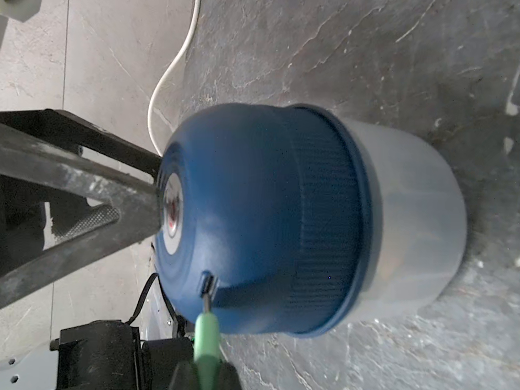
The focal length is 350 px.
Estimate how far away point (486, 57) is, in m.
0.139
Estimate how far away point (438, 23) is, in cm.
15.9
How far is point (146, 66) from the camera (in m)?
0.606
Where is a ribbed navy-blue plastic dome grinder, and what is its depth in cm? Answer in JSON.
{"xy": [267, 223], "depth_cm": 10.6}
